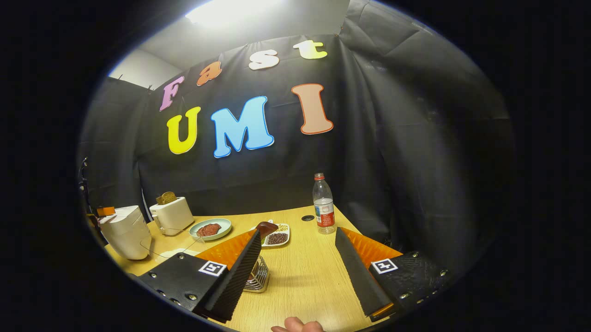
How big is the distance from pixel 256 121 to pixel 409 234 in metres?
0.918

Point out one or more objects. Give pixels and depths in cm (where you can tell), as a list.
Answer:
- capped plastic water bottle (324, 203)
- wooden table (304, 272): 26.7 cm

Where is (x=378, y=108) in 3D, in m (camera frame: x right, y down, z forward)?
(0.362, -0.303, 0.524)

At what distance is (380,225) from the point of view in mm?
589

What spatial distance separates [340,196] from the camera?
0.719 m

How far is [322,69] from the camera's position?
626mm

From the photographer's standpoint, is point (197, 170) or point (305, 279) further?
point (197, 170)

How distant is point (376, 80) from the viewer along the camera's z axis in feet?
1.608

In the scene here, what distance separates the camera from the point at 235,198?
2.328 feet

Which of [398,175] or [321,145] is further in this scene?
[321,145]

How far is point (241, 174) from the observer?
694 millimetres

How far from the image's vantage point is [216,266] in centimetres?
6.3

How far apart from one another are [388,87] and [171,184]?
1.349 meters

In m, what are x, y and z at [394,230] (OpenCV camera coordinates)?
(0.461, 0.326, 0.521)

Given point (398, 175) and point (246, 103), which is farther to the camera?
point (246, 103)

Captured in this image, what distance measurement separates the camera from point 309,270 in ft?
0.887

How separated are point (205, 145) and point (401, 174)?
95.4 cm

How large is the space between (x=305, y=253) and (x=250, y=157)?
1.727 ft
